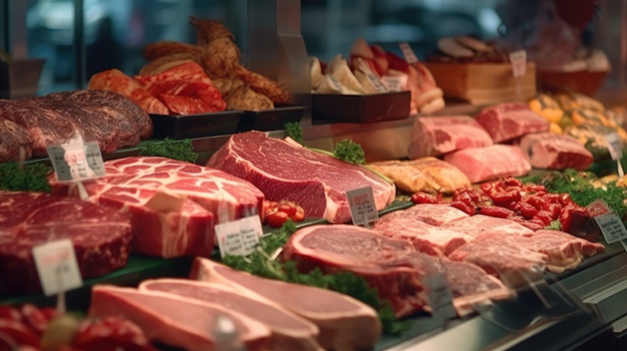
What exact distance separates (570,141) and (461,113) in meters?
0.71

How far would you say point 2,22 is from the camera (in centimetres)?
1013

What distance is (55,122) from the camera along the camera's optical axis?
352 centimetres

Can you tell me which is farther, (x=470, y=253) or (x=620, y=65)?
(x=620, y=65)

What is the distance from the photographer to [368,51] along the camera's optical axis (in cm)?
536

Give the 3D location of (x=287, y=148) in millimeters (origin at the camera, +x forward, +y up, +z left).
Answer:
(4158, 130, 123)

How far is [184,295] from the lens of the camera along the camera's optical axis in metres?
2.54

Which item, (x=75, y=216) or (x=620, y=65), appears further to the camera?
(x=620, y=65)

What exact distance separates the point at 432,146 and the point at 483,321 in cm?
227

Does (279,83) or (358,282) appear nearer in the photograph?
(358,282)

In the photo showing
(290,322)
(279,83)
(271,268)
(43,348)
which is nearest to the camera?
(43,348)

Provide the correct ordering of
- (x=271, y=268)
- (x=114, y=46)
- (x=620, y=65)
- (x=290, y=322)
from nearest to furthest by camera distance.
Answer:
(x=290, y=322), (x=271, y=268), (x=620, y=65), (x=114, y=46)

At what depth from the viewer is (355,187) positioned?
398 cm

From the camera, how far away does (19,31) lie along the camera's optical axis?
647cm

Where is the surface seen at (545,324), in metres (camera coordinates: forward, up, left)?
(2.97, -0.51, -0.79)

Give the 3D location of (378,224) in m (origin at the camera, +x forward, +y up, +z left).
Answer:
(3.73, -0.21, -0.28)

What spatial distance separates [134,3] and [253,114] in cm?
788

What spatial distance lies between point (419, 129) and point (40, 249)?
3.13 m

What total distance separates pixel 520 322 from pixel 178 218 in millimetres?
1196

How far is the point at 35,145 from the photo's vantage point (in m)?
3.43

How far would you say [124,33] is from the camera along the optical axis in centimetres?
1125

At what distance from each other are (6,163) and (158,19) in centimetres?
890

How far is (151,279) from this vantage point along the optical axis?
2829mm
